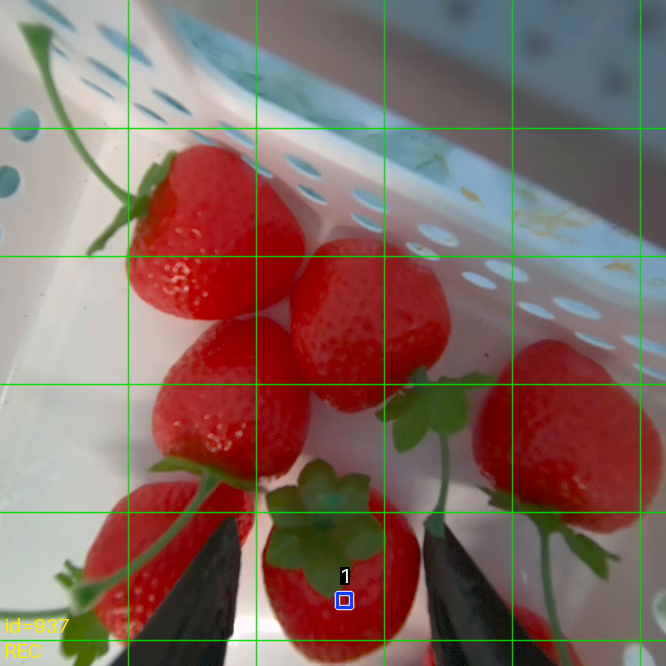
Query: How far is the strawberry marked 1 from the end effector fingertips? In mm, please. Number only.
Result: 16
